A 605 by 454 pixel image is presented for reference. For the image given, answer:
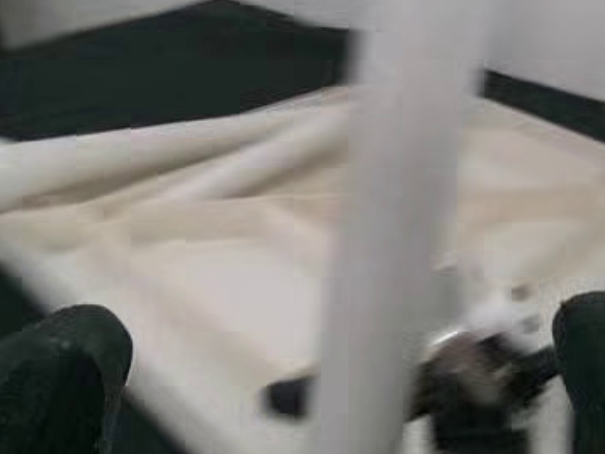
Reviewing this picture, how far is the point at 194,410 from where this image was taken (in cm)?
39.4

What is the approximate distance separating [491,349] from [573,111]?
657 mm

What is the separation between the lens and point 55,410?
0.245 ft

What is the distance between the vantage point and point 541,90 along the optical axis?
872 millimetres

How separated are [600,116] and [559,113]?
1.95 inches

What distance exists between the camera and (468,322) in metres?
0.264

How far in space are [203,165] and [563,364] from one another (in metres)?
0.534

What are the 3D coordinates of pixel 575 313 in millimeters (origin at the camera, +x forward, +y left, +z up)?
(97, -38, -12)

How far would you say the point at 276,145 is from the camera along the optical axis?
25.33 inches

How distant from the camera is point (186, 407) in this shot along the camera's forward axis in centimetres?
39.8

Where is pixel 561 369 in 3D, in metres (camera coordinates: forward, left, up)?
(0.099, -0.037, -0.021)

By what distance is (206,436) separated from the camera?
385 millimetres

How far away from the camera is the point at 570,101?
0.857m

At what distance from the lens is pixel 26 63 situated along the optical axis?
89.5 cm

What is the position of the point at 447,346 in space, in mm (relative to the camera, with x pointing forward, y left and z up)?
(262, -55, -45)
